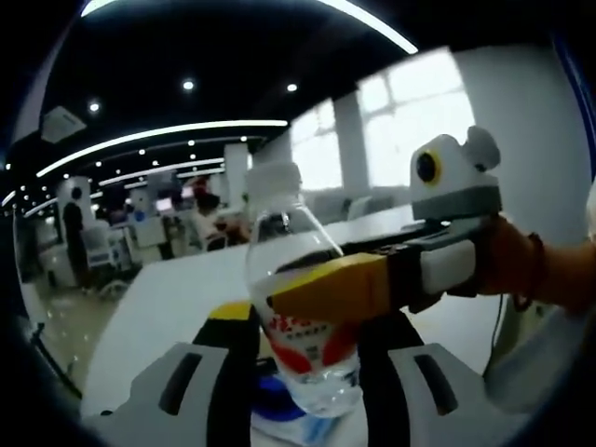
Question: What is the depth value of the spot at x=322, y=212?
Answer: It's about 271 cm away.

Question: What is the depth value of the spot at x=371, y=274?
Answer: It's about 7 cm away.

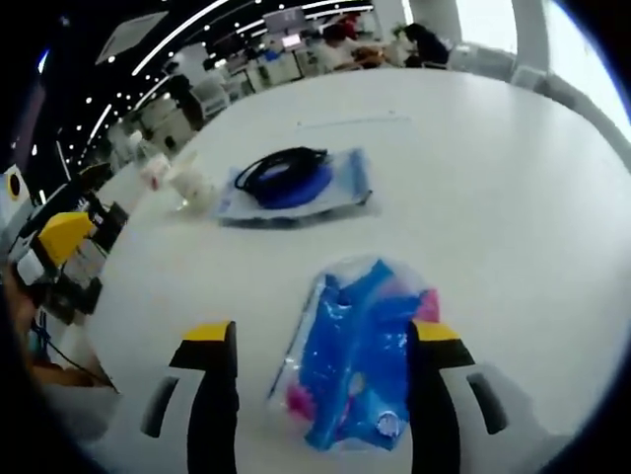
Question: What is the depth value of the spot at x=343, y=400?
Answer: It's about 11 cm away.

Question: What is the depth value of the spot at x=386, y=242?
Answer: It's about 19 cm away.

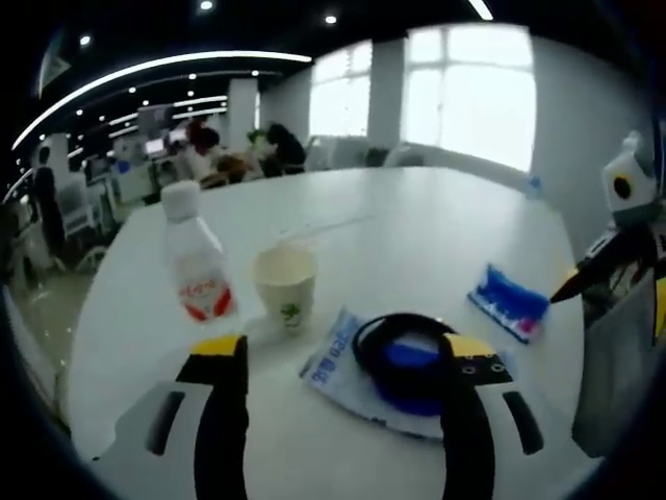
Question: What is the depth value of the spot at x=326, y=70?
Answer: It's about 319 cm away.

Question: What is the depth value of the spot at x=252, y=79?
Answer: It's about 401 cm away.

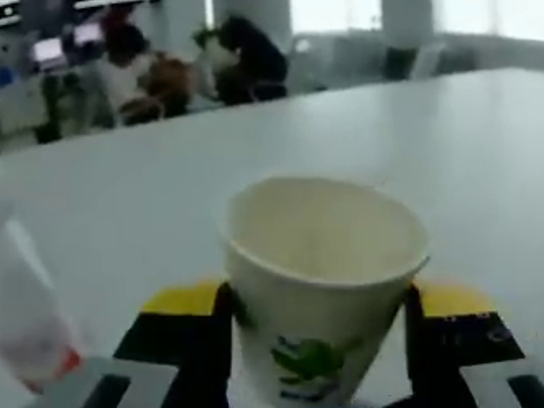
Question: What is the depth value of the spot at x=303, y=311?
Answer: It's about 9 cm away.

Question: What is the depth value of the spot at x=61, y=13?
Answer: It's about 229 cm away.

